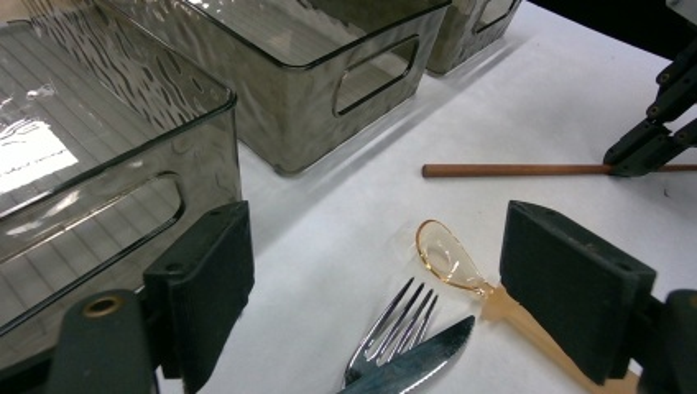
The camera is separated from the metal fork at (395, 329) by 6.8 in.
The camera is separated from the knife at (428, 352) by 6.3 in.
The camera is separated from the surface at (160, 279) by 2.5 in.
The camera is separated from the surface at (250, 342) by 6.2 in.
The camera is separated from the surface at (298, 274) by 7.2 in.
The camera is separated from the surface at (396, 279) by 7.4 in.
